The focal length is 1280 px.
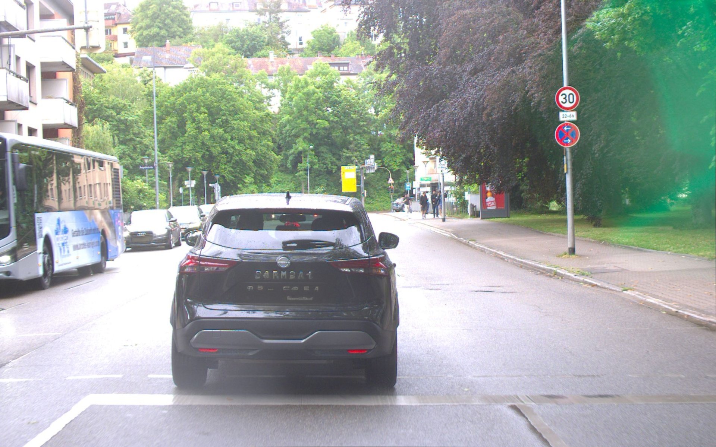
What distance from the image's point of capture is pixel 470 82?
50377 mm

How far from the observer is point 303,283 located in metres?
9.48

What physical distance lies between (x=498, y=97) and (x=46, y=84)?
70.8 ft

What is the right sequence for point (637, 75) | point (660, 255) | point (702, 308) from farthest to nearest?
point (637, 75) → point (660, 255) → point (702, 308)

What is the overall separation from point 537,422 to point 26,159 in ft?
51.6

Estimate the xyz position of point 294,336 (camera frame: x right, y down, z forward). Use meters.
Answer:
(-0.45, 0.86, 9.41)

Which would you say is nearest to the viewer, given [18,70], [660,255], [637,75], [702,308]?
[702,308]

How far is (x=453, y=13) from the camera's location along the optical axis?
48988 mm

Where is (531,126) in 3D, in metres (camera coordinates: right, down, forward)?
(7.25, -3.78, 52.63)

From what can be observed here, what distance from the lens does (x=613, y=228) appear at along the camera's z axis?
143 feet

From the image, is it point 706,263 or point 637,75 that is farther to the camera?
point 637,75

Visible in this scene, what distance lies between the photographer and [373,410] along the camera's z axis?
9.43m

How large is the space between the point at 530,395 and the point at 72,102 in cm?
4980

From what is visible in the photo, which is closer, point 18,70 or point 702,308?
point 702,308

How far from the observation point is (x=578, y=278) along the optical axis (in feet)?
83.4

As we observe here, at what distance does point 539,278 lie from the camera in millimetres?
25645

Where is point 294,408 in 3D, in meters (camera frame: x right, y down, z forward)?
(-0.46, 1.41, 9.55)

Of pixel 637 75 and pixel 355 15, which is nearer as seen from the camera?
pixel 637 75

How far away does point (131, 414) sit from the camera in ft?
30.5

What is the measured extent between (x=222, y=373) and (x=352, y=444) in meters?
1.89

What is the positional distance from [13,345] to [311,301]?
5819 mm

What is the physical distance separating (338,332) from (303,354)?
31cm

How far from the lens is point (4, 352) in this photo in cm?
1344
